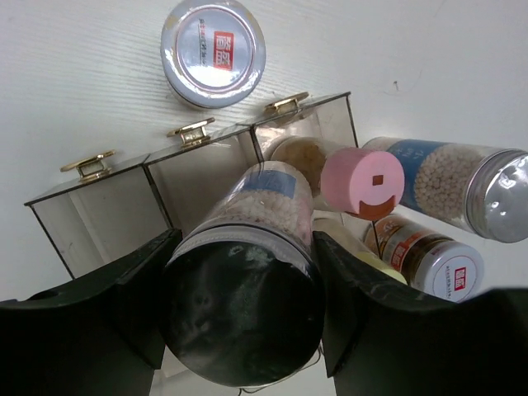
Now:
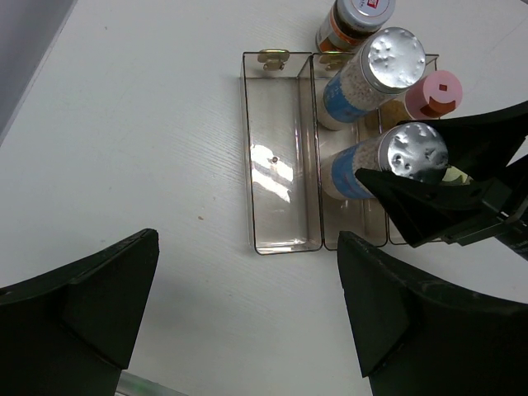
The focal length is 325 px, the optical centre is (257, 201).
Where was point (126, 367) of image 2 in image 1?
on the gripper
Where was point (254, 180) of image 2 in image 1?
hidden
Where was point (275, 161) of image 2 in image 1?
hidden
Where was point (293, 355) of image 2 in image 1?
out of view
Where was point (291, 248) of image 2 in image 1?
hidden
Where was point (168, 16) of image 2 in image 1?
out of view
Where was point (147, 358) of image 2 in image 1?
out of view
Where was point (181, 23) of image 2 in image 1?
out of view
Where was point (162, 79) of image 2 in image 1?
out of view
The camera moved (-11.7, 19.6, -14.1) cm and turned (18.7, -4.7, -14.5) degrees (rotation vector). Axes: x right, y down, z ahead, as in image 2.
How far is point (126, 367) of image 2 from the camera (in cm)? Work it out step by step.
In image 1: it moves with the camera, so can't triangulate
Depth by eye ~ 11.8 cm
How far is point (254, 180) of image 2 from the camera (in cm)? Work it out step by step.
In image 1: hidden, so can't triangulate
Depth by eye ~ 41.8 cm
